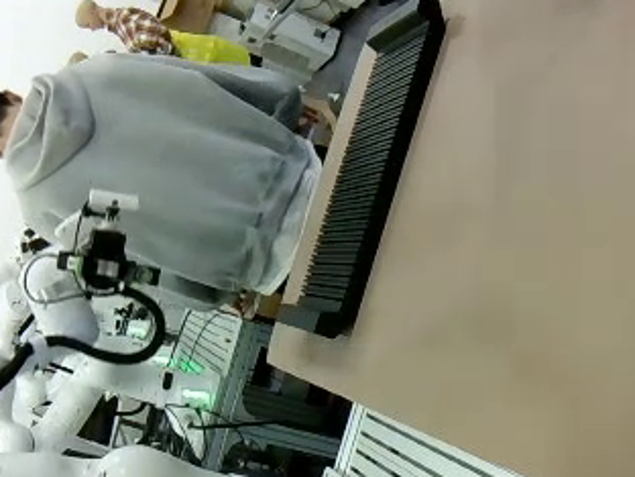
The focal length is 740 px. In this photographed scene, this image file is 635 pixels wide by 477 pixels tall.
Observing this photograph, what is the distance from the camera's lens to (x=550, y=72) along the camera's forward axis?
2.243ft

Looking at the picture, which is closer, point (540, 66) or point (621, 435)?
point (621, 435)

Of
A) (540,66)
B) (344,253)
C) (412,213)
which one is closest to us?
(540,66)

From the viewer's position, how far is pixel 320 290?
99.4cm

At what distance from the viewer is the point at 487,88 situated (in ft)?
2.61

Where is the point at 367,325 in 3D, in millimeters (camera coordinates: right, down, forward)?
(60, 104, 881)

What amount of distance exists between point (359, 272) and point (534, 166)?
0.32m

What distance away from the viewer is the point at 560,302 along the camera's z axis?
55.6 centimetres

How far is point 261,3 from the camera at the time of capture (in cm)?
509.6

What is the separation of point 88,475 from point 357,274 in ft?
1.48

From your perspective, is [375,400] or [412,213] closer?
[375,400]

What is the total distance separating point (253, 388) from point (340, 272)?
51.99 inches

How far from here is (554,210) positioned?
23.93 inches

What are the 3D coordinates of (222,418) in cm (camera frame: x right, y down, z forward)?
(-28.0, 51.6, 206.7)

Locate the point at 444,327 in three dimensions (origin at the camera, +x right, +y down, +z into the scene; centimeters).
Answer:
(12.5, 8.7, 71.0)

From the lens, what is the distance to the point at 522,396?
56.1cm

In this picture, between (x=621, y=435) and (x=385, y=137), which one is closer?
(x=621, y=435)

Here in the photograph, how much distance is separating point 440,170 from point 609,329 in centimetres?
37.8

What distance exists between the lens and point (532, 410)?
0.54m

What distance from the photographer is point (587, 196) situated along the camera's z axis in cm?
56.9

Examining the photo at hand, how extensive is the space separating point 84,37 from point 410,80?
475.0 cm

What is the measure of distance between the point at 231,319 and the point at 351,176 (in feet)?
4.28

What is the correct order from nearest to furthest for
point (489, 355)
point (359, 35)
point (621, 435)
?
1. point (621, 435)
2. point (489, 355)
3. point (359, 35)
